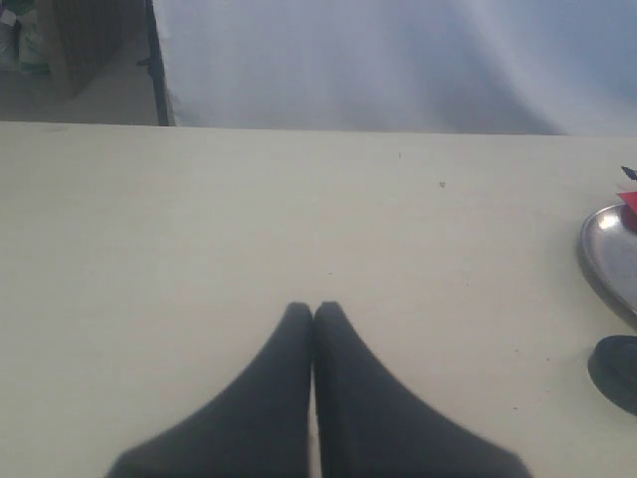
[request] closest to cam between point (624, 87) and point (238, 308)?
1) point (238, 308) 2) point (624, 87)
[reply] 1)
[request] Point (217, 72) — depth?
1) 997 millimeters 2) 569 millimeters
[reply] 1)
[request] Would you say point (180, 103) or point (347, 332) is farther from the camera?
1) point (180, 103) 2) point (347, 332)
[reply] 1)
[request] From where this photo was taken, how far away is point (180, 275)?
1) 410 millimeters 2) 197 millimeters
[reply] 1)
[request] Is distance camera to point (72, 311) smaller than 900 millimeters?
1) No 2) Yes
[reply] 2)
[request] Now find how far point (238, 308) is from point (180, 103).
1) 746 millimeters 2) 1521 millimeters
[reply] 1)
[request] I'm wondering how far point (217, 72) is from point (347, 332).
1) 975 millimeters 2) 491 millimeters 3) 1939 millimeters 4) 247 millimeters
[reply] 1)
